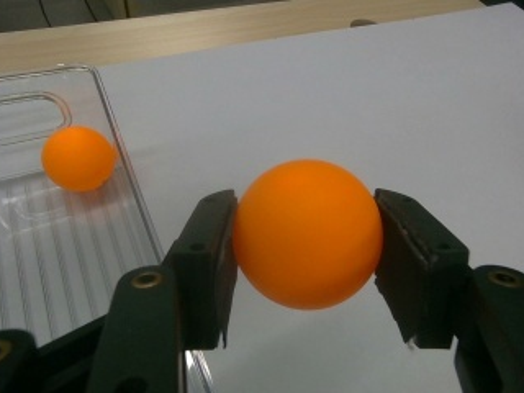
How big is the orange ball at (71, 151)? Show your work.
Real size ≈ 3.8 cm
Edges: (54, 134), (102, 182)
Size in the image = √((102 − 54)² + (182 − 134)²) = 68 px
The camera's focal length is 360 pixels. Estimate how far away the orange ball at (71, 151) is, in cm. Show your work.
Depth = focal length × real size / size in the image = 360 × 3.8 / 68 = 20.1 cm
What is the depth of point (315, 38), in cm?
37.5
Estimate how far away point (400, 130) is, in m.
0.315
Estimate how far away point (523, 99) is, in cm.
37.7
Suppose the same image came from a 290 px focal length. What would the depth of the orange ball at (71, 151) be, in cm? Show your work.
Depth = focal length × real size / size in the image = 290 × 3.8 / 68 = 16.2 cm
